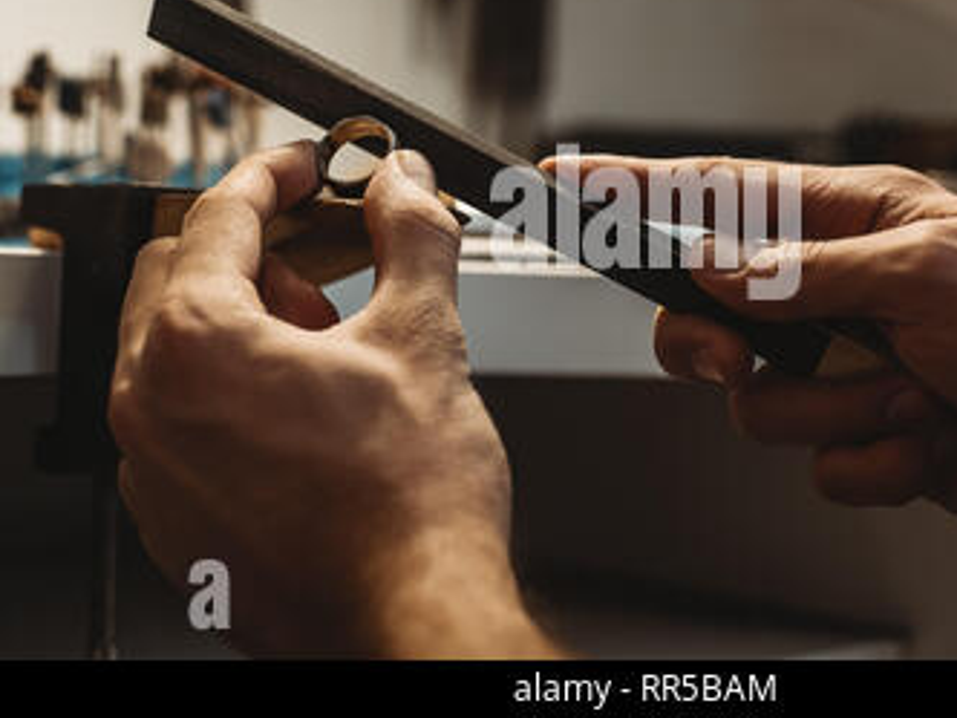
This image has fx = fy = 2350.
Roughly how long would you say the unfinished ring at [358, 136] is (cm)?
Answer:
Maybe 2 centimetres.
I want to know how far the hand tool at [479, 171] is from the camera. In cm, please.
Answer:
61 centimetres, roughly.
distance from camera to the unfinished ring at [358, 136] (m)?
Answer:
Depth: 0.61 metres.
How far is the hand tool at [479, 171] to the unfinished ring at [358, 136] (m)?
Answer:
About 0.03 metres, straight-line.
